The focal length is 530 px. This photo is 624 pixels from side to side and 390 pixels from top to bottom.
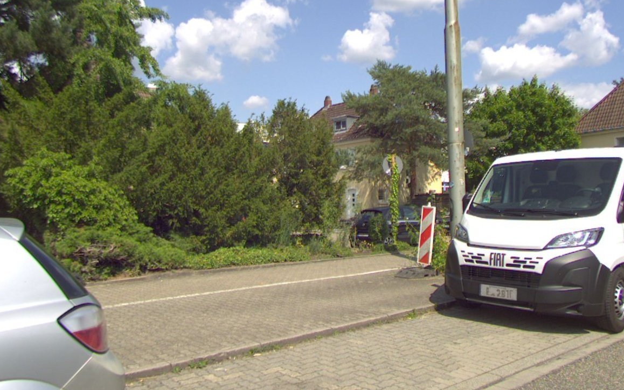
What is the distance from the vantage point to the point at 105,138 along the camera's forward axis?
10.9 meters

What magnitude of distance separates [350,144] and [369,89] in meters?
6.22

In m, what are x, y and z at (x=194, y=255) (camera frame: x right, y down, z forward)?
(-2.79, 1.37, 12.52)

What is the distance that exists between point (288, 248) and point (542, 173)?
7.86 meters

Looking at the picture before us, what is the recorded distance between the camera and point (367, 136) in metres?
37.8

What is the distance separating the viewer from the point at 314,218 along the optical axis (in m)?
15.7

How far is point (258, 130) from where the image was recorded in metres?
16.1

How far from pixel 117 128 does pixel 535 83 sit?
36.6 m

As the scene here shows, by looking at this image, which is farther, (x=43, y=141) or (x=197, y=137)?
(x=197, y=137)

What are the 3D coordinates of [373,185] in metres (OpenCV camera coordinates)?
(4.25, -0.65, 38.05)

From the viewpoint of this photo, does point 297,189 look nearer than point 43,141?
No

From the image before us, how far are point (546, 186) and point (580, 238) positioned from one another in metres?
2.09

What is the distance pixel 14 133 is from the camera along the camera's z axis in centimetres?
1022

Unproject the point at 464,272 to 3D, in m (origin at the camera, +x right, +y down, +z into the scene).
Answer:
(1.88, 0.93, 6.77)

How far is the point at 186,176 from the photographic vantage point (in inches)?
486

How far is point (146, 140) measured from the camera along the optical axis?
12882 mm

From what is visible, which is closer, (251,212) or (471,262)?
(471,262)

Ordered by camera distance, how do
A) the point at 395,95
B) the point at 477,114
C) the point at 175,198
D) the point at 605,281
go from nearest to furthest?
the point at 605,281 < the point at 175,198 < the point at 395,95 < the point at 477,114

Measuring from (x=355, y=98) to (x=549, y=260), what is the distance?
1157 inches

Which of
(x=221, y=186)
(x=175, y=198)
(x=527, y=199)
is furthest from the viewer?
(x=221, y=186)

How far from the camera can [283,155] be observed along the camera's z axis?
53.1 feet

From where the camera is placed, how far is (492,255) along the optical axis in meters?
6.52

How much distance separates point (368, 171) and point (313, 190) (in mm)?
17708
